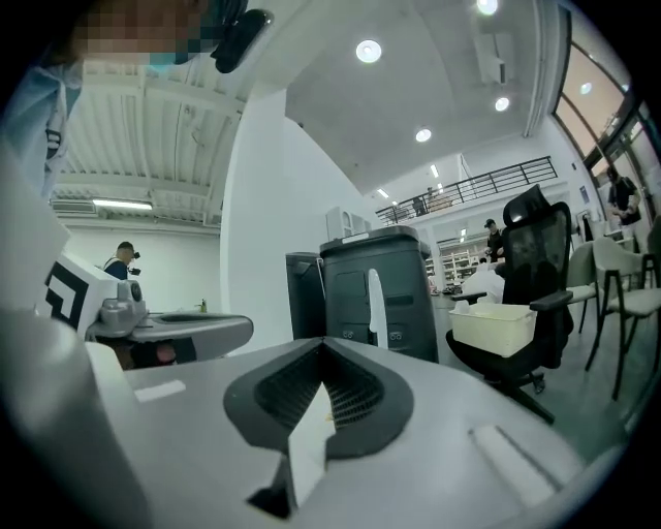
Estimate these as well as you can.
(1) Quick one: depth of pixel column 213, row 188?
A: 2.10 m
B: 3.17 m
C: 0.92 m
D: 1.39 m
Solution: A: 2.10 m
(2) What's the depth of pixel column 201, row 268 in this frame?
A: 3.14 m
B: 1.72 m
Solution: A: 3.14 m
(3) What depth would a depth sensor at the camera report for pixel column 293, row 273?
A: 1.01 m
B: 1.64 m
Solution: A: 1.01 m
